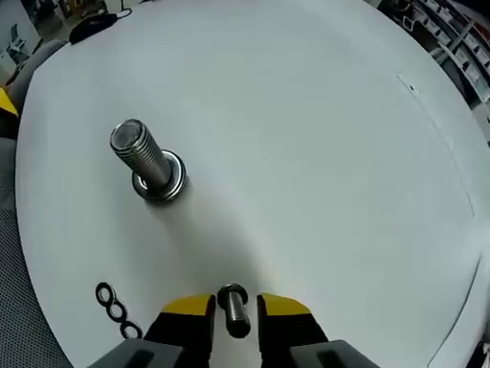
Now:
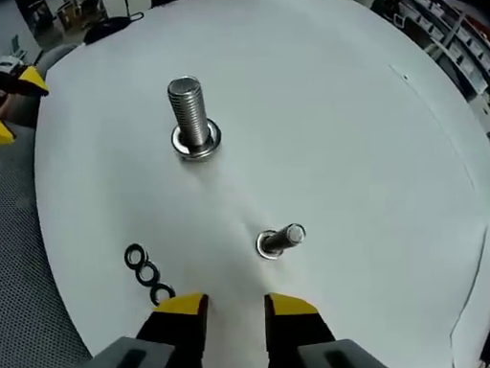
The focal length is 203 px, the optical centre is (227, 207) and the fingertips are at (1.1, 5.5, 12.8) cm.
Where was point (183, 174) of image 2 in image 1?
[148, 216]
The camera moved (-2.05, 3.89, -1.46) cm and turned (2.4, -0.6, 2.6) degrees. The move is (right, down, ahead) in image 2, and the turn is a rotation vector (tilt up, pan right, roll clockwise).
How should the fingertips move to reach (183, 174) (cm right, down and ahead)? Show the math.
Match in image 1: (148, 216)
Lens distortion: small
With the camera's turn undone = (148, 216) rotated by (-2.4, 0.6, -2.6) degrees = (151, 228)
Parallax in y = 228 - 174 = 54 px
Pixels from centre = 228 - 207 = 21 px
Depth = (focal length * move down - pixels from centre * move ahead) / parallax = (203 * 3.89 - 21 * (-1.46)) / 54 = (789.67 - (-30.66)) / 54 = 820.33 / 54 = 15.2 cm
Right of the camera = (x - centre x) * depth / focal length = (183 - 227) * 15.2 / 203 = -3.3 cm
Down from the camera = (y - centre y) * depth / focal length = (174 - 207) * 15.2 / 203 = -2.5 cm
Offset = (right, down, depth) - fingertips = (-3.3, -2.5, 15.2) - (1.1, 5.5, 12.8) = (-4.4, -8.0, 2.4) cm
Between the fingers? no
